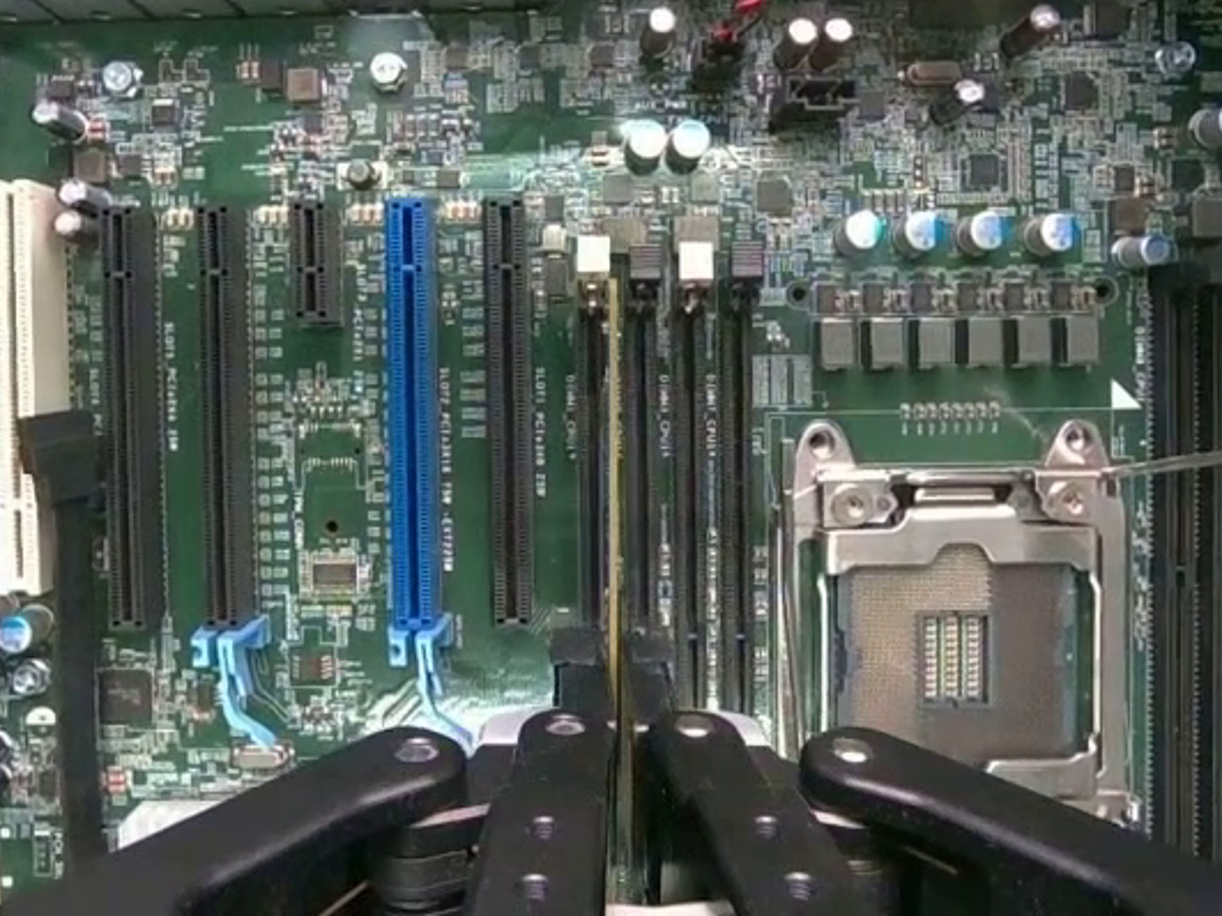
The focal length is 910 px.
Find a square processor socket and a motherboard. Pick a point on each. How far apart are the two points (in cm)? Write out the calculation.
Square processor socket: at (970, 583), depth: about 19.5 cm
Motherboard: at (468, 334), depth: about 19.9 cm
Difference in the image plane: about 12.2 cm
Depth difference = 19.9 - 19.5 = 0.4 cm
Distance = sqrt(difference in the image plane^2 + depth difference^2) = sqrt(12.2^2 + 0.4^2) = 12.2 cm
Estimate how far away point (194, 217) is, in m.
0.198
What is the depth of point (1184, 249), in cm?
19.6
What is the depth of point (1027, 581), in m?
0.195
